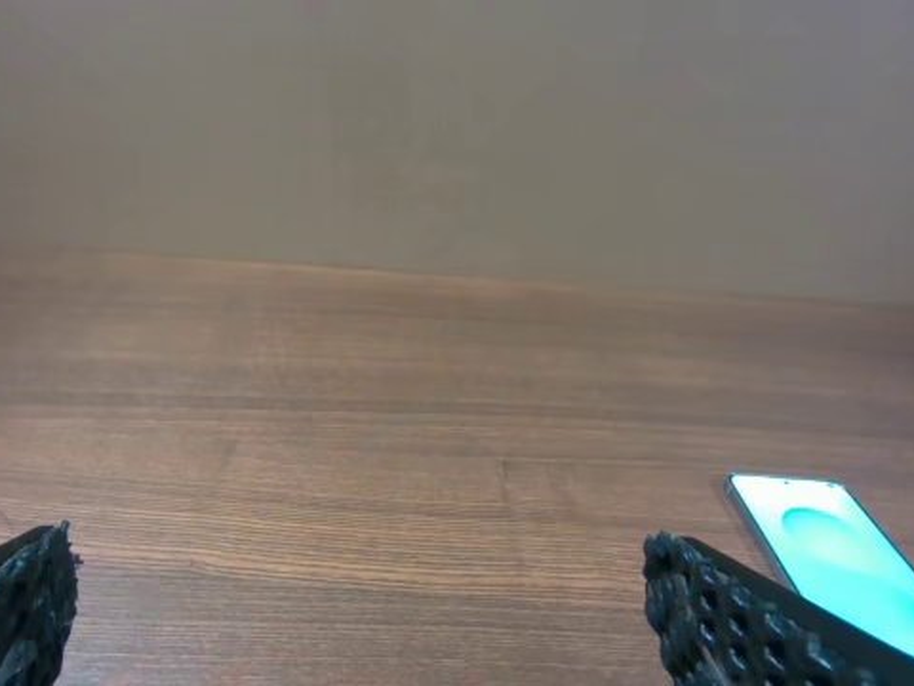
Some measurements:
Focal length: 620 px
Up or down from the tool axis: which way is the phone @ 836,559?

down

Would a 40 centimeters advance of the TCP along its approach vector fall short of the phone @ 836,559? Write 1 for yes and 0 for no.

0

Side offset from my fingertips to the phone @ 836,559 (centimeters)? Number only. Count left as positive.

-24.4

